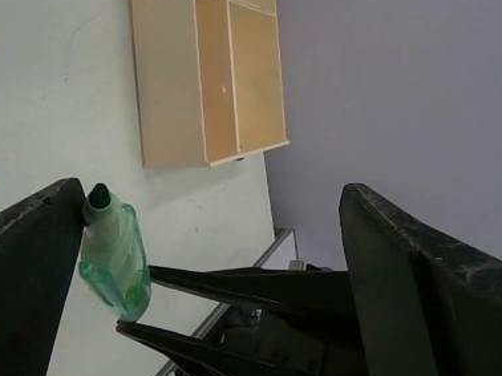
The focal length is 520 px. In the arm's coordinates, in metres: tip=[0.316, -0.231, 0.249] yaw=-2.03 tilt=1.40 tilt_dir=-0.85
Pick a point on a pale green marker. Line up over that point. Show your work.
Pale green marker: at (113, 262)
Where the gripper would land: (114, 198)
Error right in the picture ≈ 0.015 m
Error up in the picture ≈ -0.019 m
Picture right, in the arm's axes = (cos(yaw), sin(yaw)) = (cos(-2.03), sin(-2.03)) = (-0.443, -0.896)
Picture up, in the arm's axes = (-sin(yaw), cos(yaw)) = (0.896, -0.443)
Move = error right × picture right + error up × picture up = 0.015 × (-0.443, -0.896) + (-0.019) × (0.896, -0.443) = (-0.024, -0.005) m
New position = tip + move = (0.316, -0.231) + (-0.024, -0.005) = (0.292, -0.236) m
Distance to move = √((-0.024)² + (-0.005)²) = 0.025 m
Lined up already (within 0.02 m)? 0.025 ≥ 0.02, so no
